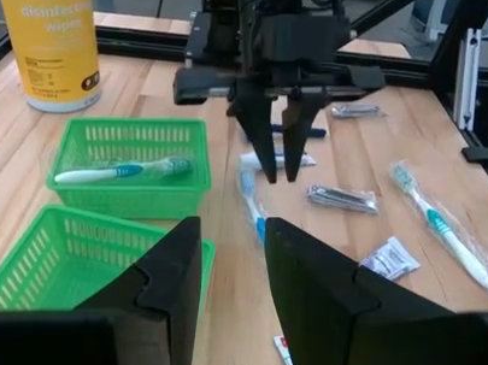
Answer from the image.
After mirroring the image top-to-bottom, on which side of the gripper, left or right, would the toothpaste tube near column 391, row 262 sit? Right.
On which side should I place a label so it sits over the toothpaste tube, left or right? Right.
